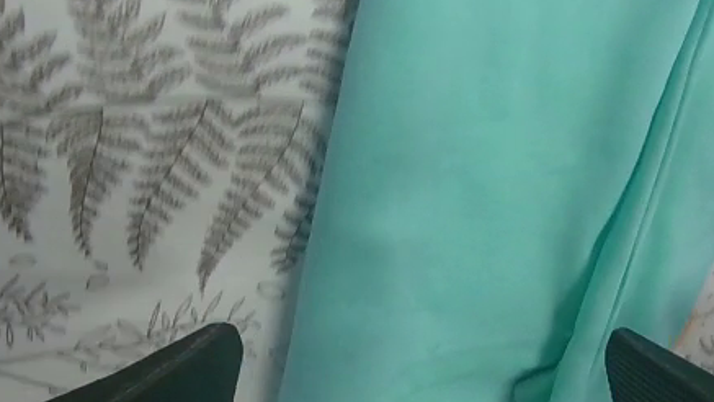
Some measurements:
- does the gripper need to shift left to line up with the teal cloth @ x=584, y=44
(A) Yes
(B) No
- B
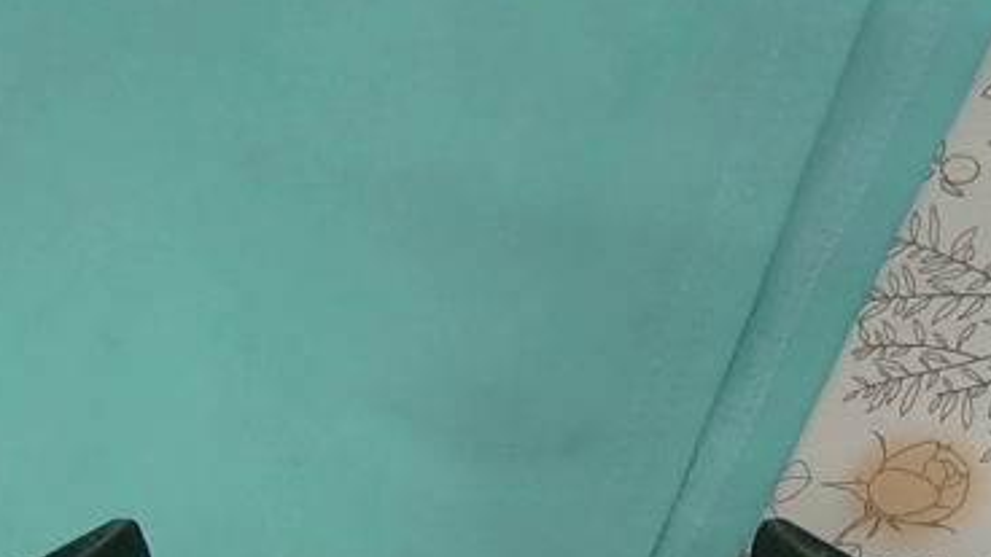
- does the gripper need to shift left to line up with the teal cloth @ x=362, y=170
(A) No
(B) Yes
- B
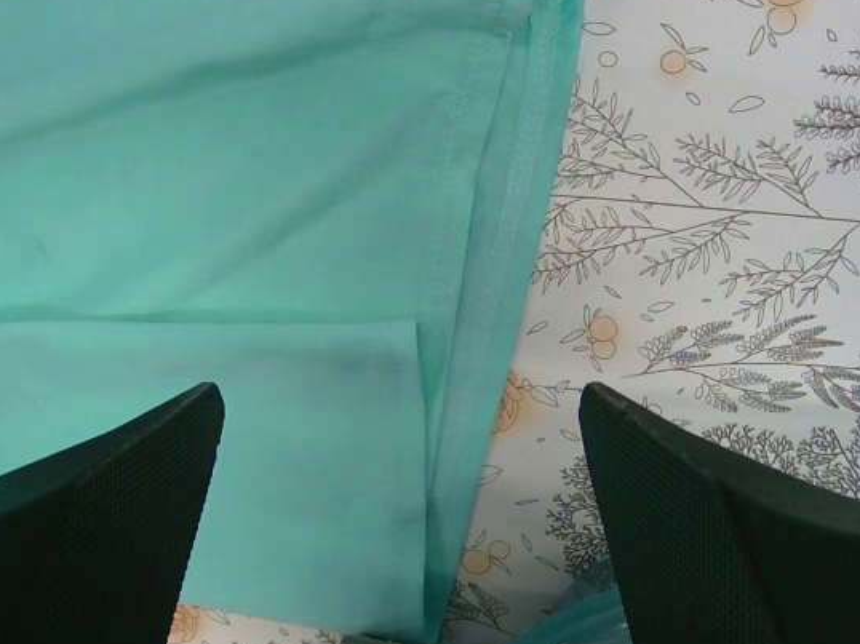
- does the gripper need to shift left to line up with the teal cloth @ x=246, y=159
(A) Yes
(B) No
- A
